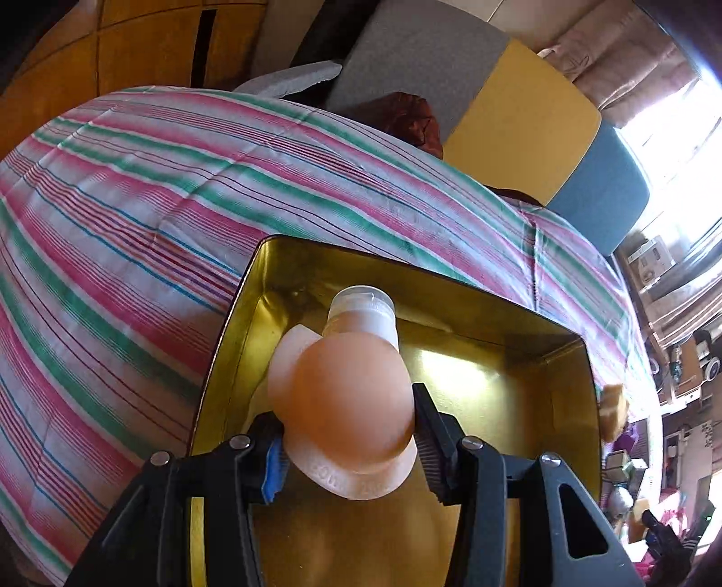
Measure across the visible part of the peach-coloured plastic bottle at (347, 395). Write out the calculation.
Actual size ≈ 5.3 cm
Endpoints: (275, 413), (411, 381)
Size in pixels = √((411 - 275)² + (413 - 381)²) = 140 px
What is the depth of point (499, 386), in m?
0.200
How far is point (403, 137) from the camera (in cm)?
58.0
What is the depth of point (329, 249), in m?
0.144
